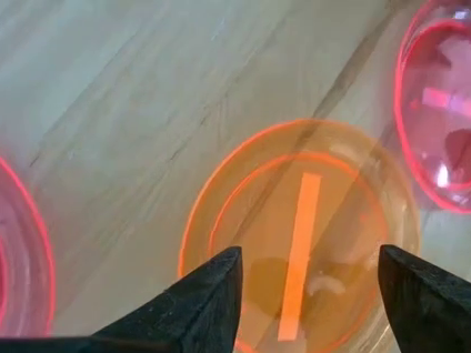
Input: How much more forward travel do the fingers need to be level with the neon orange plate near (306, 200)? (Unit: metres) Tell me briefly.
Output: Close to 0.096 metres.
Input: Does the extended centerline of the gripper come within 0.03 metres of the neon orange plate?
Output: Yes
